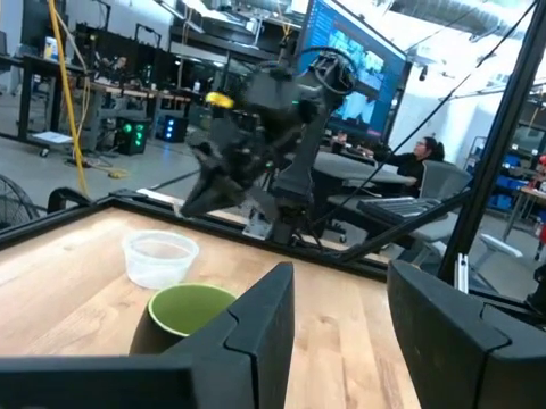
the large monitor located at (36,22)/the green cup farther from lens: The large monitor.
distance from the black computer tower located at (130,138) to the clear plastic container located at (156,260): 395.2 centimeters.
